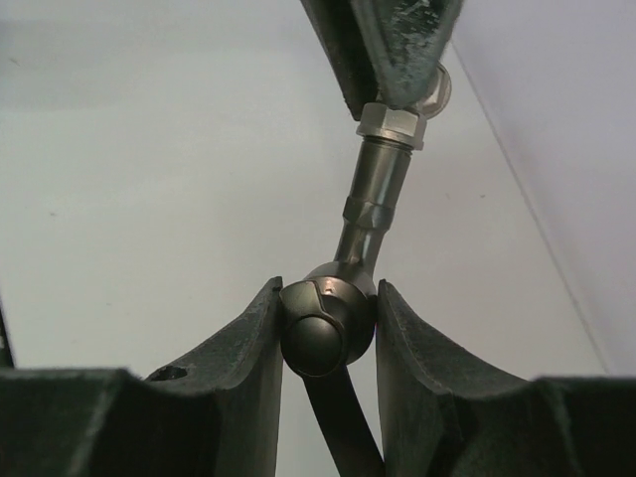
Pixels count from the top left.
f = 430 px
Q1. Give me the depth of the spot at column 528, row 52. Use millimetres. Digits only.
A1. 671

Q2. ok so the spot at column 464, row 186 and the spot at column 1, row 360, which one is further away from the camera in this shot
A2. spot at column 464, row 186

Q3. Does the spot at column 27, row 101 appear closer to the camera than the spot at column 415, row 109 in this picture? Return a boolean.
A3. false

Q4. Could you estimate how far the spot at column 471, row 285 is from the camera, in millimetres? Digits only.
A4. 575

